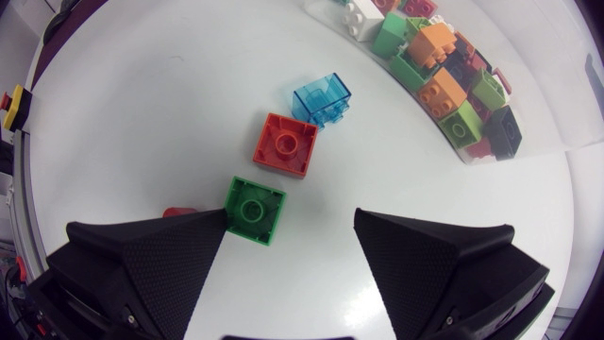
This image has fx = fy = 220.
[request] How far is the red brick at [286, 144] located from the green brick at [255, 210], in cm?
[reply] About 4.4 centimetres.
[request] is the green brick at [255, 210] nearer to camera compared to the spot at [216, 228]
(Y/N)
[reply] N
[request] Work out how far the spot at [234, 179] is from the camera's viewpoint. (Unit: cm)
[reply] The camera is 12.2 centimetres from the spot at [234, 179].
